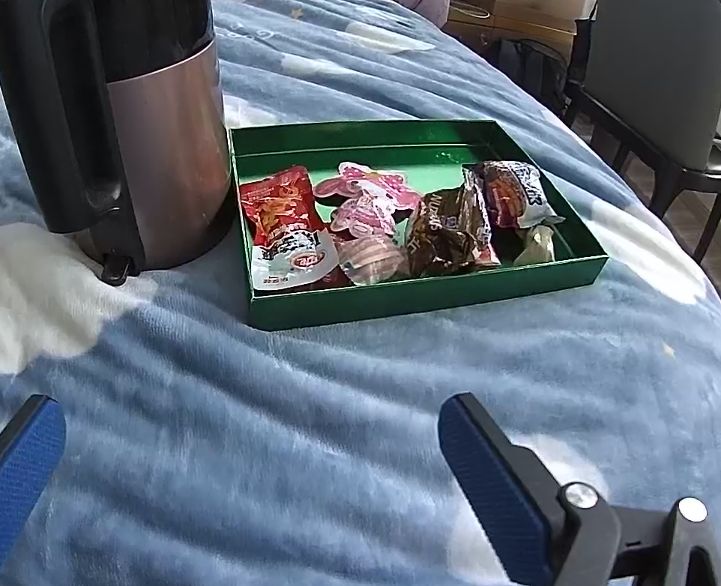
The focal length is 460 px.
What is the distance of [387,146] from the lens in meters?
0.470

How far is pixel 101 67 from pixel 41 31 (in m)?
0.061

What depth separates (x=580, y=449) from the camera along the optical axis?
266mm

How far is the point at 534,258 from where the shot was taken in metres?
0.364

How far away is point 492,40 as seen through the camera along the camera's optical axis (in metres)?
1.540

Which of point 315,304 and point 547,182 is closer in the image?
point 315,304

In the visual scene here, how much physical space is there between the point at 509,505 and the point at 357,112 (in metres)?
0.488

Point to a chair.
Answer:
(655, 64)

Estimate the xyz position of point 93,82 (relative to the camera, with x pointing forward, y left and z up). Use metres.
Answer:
(0.200, 0.140, 0.115)

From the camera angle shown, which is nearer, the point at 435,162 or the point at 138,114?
the point at 138,114

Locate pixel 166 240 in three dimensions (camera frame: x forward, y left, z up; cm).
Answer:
(31.3, 14.0, 3.8)

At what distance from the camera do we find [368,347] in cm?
29.8

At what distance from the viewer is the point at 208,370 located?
0.262 metres

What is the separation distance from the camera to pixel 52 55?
153 millimetres

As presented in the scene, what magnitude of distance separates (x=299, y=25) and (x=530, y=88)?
3.415 feet

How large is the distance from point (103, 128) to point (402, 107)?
1.298ft

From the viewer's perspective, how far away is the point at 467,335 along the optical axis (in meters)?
0.314

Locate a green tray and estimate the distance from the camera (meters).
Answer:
[423,300], 0.319 meters

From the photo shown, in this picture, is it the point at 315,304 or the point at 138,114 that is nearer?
the point at 138,114
